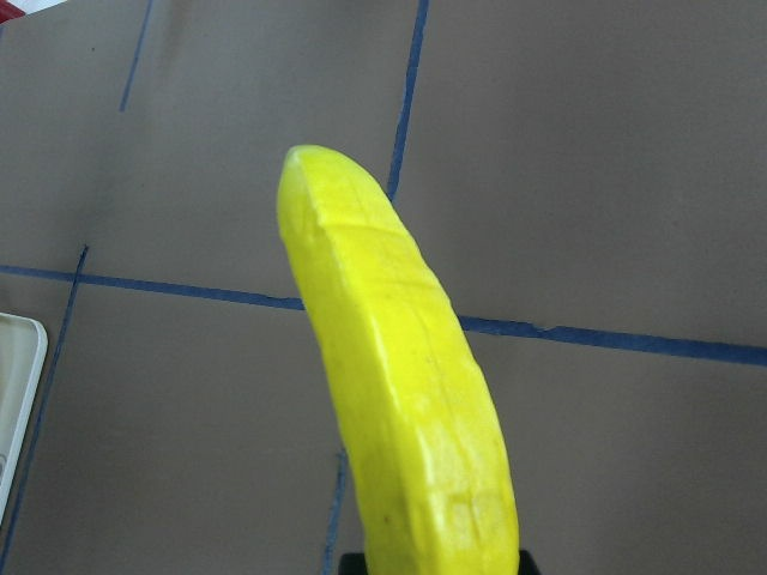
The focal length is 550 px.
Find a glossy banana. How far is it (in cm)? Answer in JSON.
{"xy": [416, 416], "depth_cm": 12.0}
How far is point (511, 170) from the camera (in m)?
0.395
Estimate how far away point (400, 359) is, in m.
0.127
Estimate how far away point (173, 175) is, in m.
0.587
